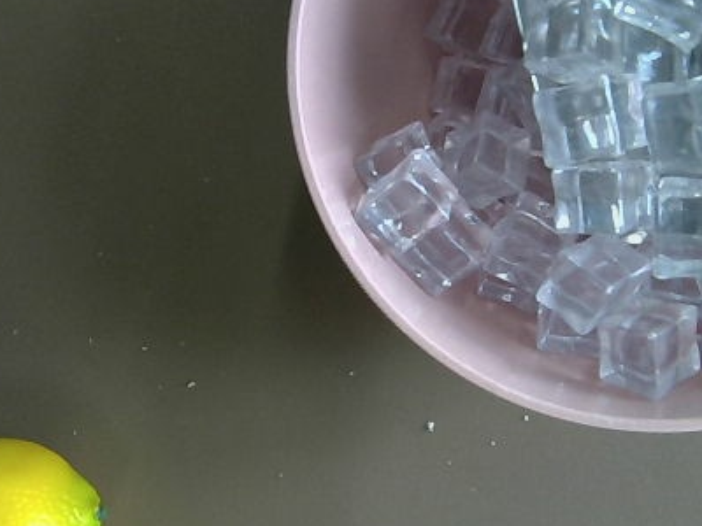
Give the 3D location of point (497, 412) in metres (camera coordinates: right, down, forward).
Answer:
(0.058, 0.060, 0.321)

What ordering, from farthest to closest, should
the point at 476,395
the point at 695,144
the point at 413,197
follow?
the point at 476,395 → the point at 413,197 → the point at 695,144

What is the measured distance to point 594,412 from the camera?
22.2 centimetres

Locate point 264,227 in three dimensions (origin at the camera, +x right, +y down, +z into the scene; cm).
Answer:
(-3.5, -1.4, 32.7)

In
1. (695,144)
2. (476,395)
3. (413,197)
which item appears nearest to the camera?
(695,144)

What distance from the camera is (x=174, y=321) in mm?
331

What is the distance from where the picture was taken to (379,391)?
0.324m

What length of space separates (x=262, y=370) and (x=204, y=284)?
42mm

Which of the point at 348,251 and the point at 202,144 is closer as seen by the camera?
the point at 348,251

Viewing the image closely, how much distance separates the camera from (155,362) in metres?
0.332

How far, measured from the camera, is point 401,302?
233 millimetres

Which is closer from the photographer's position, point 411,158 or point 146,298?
point 411,158

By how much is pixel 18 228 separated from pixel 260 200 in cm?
10.3

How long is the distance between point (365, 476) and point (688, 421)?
0.142 meters

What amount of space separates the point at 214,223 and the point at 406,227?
0.104 metres

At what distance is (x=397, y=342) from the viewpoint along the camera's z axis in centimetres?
32.3

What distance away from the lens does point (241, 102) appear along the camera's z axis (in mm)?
327

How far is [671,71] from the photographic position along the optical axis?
0.758ft

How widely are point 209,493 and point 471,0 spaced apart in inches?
8.50

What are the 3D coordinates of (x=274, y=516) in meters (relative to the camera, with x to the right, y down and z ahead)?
(-0.031, 0.104, 0.329)

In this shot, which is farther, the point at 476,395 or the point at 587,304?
the point at 476,395

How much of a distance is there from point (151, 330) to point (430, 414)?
0.119 meters

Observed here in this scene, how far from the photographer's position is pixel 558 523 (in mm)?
319
